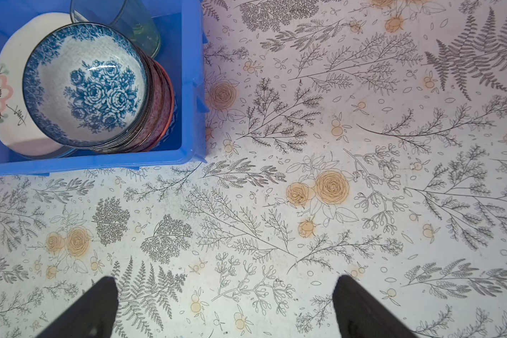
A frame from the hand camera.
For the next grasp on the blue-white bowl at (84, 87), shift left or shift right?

left

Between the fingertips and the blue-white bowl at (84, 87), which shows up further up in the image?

the blue-white bowl at (84, 87)

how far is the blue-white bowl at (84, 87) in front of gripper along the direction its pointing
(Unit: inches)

8.5

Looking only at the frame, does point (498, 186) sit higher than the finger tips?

yes

